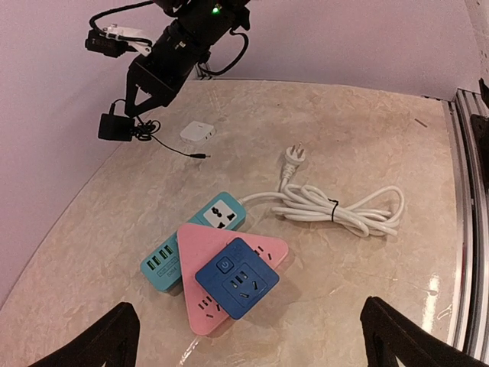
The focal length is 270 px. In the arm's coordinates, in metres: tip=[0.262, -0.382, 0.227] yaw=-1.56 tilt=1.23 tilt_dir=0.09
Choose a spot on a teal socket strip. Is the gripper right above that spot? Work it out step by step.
Teal socket strip: pixel (225, 213)
Spot straight below the gripper: (290, 363)
Error right in the picture ≈ -0.068 m
Error up in the picture ≈ 0.192 m
Picture right, in the arm's axes = (cos(yaw), sin(yaw)) = (cos(-1.56), sin(-1.56)) = (0.011, -1.000)
Picture up, in the arm's axes = (-sin(yaw), cos(yaw)) = (1.000, 0.011)
Move = error right × picture right + error up × picture up = -0.068 × (0.011, -1.000) + 0.192 × (1.000, 0.011) = (0.191, 0.070) m
Target = tip + move = (0.262, -0.382) + (0.191, 0.070) = (0.453, -0.312) m
Distance to move = √(0.191² + 0.070²) = 0.203 m
Lined up (within 0.02 m)? 0.203 ≥ 0.02, so no
